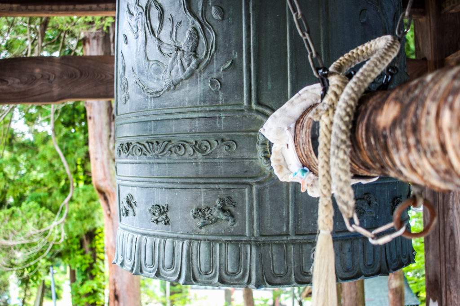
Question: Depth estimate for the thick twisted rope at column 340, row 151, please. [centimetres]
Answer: ~134.1 centimetres

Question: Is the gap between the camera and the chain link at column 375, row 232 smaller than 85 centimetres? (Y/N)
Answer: N

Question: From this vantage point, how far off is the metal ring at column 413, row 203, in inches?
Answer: ~52.8 inches

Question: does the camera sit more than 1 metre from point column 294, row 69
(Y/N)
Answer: Y

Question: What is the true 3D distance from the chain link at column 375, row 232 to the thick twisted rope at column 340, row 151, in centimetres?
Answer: ~22.1 centimetres

